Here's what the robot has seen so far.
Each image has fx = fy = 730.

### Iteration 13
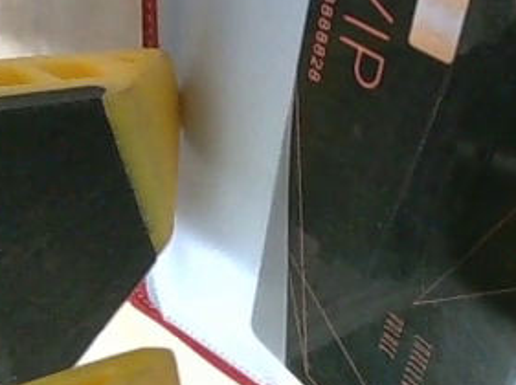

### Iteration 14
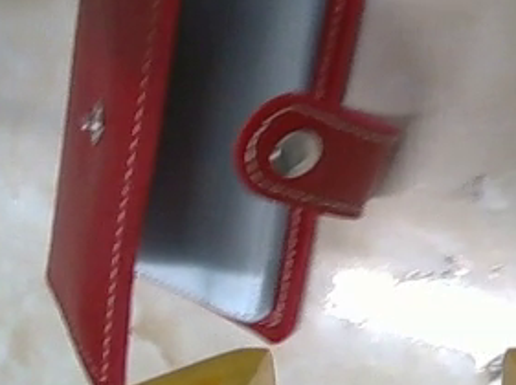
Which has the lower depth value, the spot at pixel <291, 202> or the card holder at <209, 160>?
The spot at pixel <291, 202>.
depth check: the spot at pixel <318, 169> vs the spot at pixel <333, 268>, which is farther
The spot at pixel <333, 268>.
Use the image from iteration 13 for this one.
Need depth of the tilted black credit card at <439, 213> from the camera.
10.8 cm.
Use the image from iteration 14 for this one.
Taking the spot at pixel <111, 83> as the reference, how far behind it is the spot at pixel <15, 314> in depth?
11.0 cm.
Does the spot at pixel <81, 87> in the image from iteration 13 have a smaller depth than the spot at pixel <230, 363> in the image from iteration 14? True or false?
False.
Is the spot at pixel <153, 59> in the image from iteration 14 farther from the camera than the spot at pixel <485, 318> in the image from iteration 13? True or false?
True.
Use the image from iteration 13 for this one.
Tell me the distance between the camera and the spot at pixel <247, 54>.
14.3 cm.
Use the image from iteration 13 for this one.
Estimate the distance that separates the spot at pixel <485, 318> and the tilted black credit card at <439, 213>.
1.7 cm.
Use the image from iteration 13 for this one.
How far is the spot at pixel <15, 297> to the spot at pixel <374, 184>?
5.8 cm.
